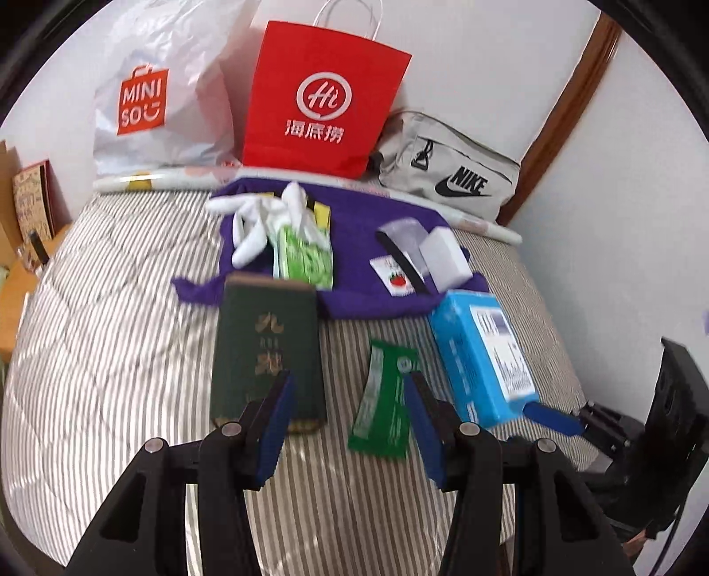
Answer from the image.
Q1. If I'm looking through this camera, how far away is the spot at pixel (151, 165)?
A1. 11.3 inches.

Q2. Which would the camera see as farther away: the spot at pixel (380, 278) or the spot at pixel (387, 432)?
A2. The spot at pixel (380, 278).

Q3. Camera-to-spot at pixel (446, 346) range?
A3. 11.7 inches.

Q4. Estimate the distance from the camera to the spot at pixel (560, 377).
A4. 14.7 inches.

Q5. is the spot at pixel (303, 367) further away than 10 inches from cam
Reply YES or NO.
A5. NO.

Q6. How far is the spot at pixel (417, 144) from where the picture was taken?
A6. 16.9 inches.

